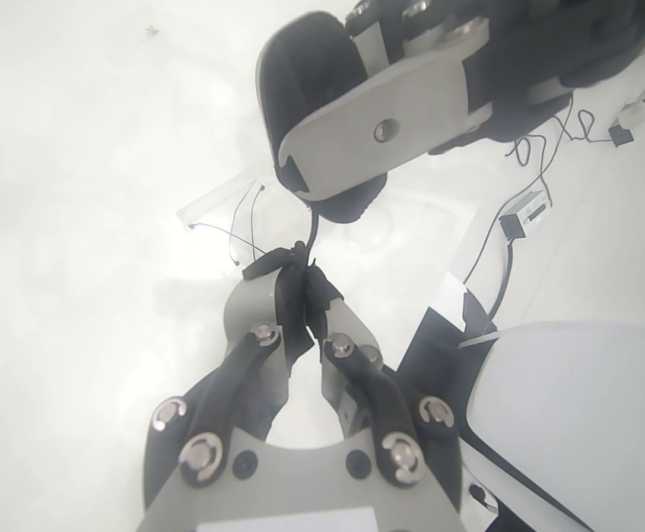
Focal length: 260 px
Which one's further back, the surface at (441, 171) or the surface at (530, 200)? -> the surface at (530, 200)
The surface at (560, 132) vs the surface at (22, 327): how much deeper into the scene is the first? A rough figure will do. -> approximately 139 centimetres
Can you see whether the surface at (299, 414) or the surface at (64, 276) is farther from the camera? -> the surface at (299, 414)
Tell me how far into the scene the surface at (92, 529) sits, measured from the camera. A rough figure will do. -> approximately 21 centimetres
